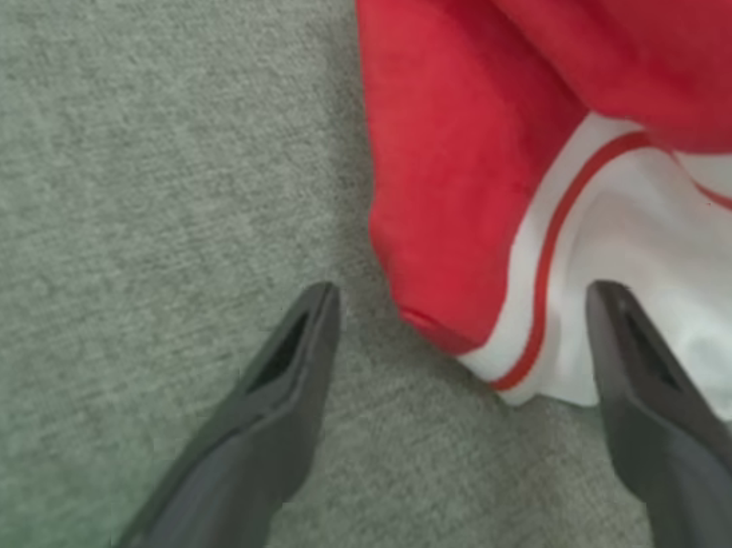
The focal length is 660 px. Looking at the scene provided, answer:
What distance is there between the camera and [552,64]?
10.2 cm

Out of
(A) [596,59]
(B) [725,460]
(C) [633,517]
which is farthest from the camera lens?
(C) [633,517]

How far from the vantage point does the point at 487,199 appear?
0.10 metres

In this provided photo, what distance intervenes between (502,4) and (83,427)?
0.08 m

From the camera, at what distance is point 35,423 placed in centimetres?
8.9

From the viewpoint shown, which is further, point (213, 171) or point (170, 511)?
point (213, 171)

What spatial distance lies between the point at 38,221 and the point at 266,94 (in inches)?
1.88

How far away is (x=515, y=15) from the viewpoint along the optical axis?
0.315ft

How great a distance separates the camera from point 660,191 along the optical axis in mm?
94

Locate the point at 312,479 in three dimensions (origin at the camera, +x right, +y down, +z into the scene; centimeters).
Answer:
(-0.7, 2.9, 9.7)

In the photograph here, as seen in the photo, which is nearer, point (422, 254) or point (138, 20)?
point (422, 254)

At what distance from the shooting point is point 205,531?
0.07 m

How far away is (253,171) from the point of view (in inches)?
4.70

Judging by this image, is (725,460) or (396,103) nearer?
(725,460)

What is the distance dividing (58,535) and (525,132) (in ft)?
0.28

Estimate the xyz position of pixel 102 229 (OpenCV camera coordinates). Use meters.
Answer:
(-0.040, -0.007, 0.105)

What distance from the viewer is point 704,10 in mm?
73

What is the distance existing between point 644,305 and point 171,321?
7.2 centimetres

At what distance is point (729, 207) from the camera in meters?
0.09

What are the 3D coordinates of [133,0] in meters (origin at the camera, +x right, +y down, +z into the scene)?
(-0.045, -0.053, 0.130)

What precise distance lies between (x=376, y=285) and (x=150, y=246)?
37mm

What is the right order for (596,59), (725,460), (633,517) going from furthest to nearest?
(633,517) → (596,59) → (725,460)
